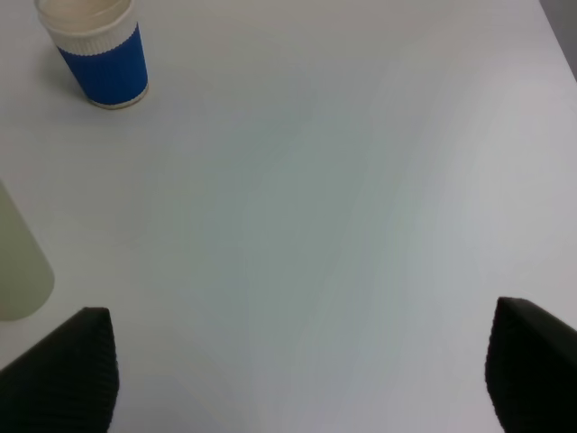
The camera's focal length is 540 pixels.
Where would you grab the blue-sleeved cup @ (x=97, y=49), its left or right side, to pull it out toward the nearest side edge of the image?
Left.
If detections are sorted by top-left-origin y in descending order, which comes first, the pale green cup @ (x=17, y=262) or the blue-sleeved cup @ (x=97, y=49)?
The pale green cup.
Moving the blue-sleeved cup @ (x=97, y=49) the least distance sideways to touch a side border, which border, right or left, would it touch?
Left.
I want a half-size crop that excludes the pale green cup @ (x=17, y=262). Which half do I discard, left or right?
Left.
